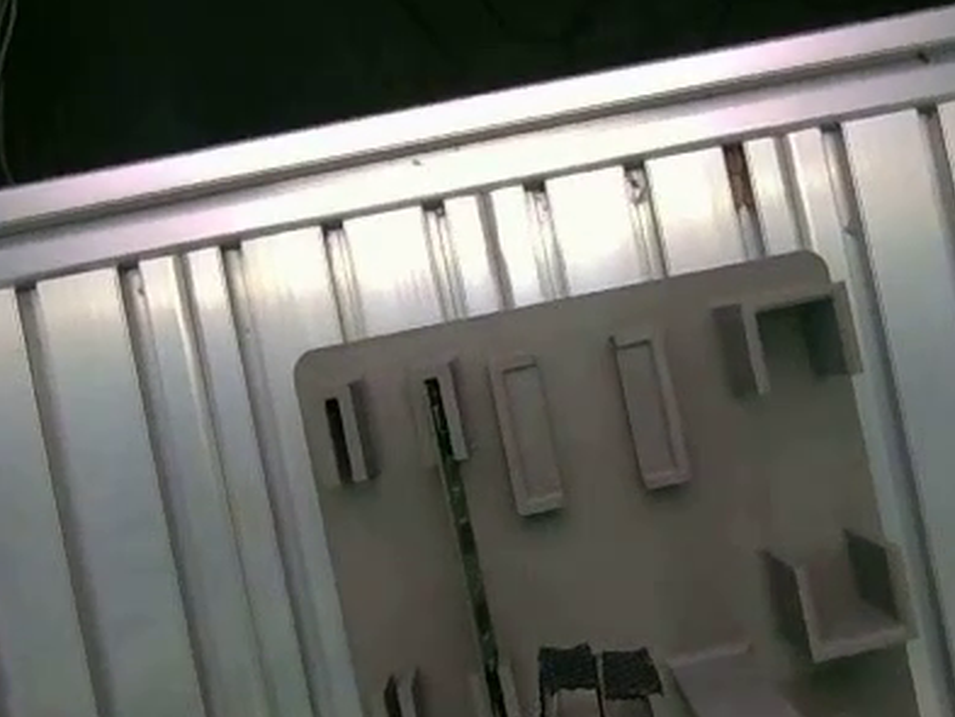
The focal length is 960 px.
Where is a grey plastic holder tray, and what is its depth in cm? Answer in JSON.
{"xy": [659, 453], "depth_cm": 35.5}
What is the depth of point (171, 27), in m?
1.19
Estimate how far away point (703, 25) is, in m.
1.21
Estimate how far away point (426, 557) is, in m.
0.36
